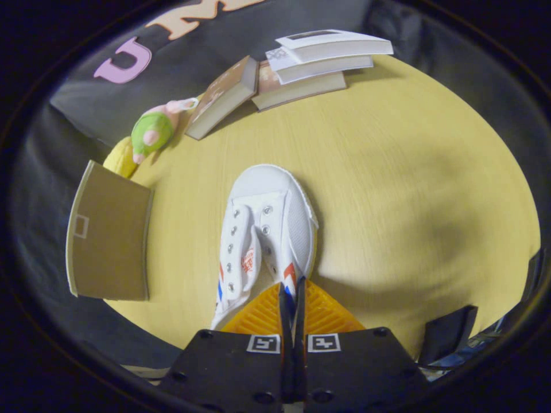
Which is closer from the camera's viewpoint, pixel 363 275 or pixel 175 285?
pixel 363 275

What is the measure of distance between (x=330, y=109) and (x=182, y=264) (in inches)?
14.26

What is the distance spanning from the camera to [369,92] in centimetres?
22.0

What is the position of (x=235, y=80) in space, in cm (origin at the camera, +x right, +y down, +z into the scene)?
(-8.0, -26.0, 26.0)

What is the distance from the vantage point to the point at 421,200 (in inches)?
6.12

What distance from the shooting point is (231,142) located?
0.996ft

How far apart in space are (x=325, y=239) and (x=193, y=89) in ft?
2.72

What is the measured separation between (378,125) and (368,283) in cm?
22.1

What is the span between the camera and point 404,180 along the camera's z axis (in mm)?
169

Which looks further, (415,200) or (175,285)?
(175,285)

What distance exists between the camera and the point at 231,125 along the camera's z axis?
12.73 inches

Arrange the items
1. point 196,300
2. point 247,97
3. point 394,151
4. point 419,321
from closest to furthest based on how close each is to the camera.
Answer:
1. point 419,321
2. point 394,151
3. point 196,300
4. point 247,97

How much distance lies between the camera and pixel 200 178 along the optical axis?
30.9cm

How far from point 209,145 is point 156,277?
0.31 meters

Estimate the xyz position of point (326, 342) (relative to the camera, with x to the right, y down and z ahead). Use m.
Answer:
(0.020, 0.067, 0.058)

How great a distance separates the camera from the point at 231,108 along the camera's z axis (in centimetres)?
28.8

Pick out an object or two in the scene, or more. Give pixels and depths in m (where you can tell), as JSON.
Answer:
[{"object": "brown cardboard box", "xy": [109, 234]}, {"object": "small plush toy", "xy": [155, 129], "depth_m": 0.347}, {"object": "white shoe", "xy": [267, 230], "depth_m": 0.162}, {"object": "yellow wooden table", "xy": [410, 189], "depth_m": 0.164}]

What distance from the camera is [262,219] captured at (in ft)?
0.55
